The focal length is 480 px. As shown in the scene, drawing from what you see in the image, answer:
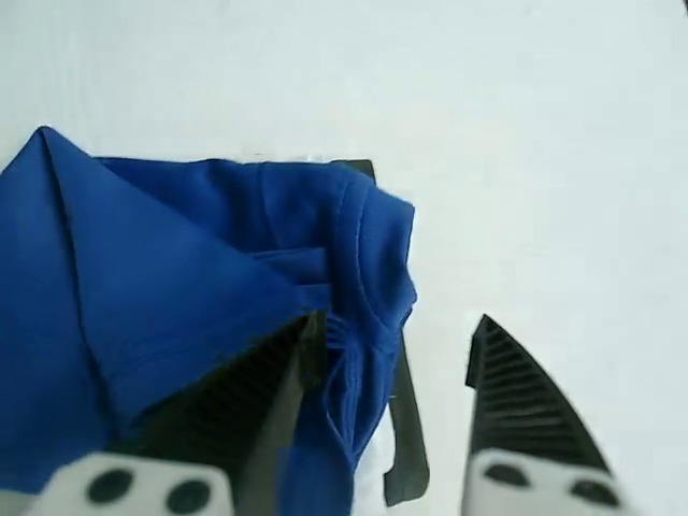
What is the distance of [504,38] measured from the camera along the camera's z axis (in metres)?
0.297

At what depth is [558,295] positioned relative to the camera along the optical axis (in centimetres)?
25.9

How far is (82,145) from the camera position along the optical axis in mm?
232

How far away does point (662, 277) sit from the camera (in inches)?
10.78

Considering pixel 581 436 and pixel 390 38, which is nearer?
pixel 581 436

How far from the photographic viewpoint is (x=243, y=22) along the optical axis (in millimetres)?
265

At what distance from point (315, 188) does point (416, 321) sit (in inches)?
3.30

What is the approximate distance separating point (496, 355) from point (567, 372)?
16.2cm

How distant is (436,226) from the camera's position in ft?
0.840

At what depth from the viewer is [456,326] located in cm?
24.4

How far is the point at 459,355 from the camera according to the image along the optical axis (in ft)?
0.788

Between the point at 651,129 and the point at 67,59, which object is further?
the point at 651,129

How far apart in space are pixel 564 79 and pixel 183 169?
23.1 cm

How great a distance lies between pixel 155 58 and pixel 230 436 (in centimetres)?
22.6

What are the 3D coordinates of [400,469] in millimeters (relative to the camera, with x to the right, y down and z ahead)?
(20, 94, 216)

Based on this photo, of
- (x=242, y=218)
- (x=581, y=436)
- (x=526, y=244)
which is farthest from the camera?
(x=526, y=244)

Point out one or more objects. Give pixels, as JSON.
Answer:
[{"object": "blue shirt", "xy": [195, 270]}]

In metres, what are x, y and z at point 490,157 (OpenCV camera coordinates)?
(0.077, -0.057, 0.273)
